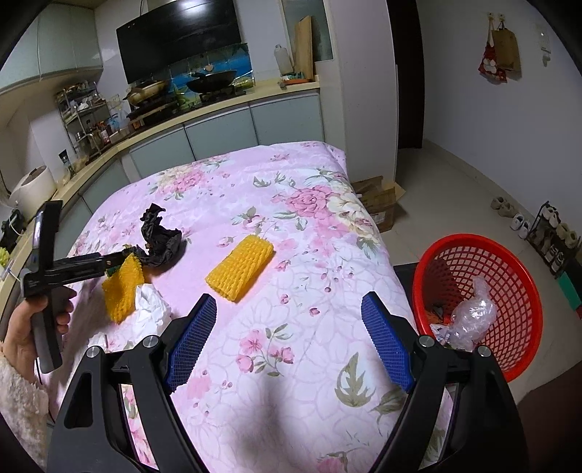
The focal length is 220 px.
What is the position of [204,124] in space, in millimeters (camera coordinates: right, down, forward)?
(-443, -602, 1007)

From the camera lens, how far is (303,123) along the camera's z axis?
1.132 meters

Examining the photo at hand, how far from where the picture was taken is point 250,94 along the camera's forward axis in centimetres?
97.1

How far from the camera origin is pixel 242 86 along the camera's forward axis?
129.8cm

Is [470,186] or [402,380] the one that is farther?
[470,186]

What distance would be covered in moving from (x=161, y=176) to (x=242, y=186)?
284 millimetres

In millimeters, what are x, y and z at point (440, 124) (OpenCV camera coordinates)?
(1516, -1146, 1645)

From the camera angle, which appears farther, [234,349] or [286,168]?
[286,168]

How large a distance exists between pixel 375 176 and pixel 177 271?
114.6 cm

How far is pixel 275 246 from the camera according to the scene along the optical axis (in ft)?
0.867

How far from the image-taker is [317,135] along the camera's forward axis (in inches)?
47.21

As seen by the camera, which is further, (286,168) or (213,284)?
(286,168)

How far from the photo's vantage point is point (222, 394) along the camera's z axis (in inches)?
5.79

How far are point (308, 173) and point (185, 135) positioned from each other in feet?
3.170

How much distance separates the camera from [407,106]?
5.593 feet

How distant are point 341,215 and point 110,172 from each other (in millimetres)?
1212

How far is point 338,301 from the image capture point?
0.645 ft
